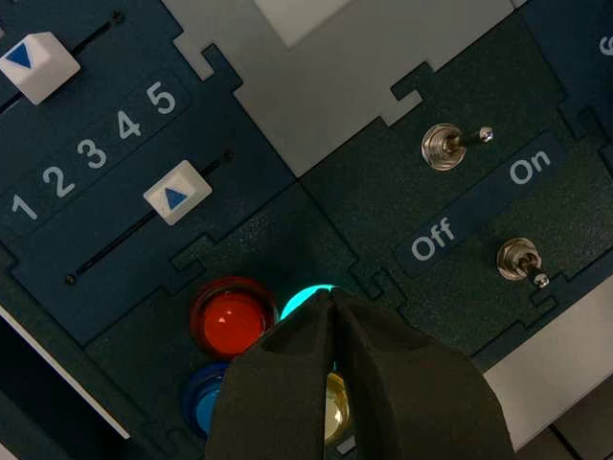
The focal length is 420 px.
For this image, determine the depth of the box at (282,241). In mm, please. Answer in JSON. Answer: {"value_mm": 150}
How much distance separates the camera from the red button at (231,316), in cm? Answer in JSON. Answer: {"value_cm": 14.4}
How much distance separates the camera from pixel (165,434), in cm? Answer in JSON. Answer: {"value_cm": 15.7}
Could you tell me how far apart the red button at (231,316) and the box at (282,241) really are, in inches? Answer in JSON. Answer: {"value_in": 1.3}
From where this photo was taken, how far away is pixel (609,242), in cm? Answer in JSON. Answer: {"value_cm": 16.5}
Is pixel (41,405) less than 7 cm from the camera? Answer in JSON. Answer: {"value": false}
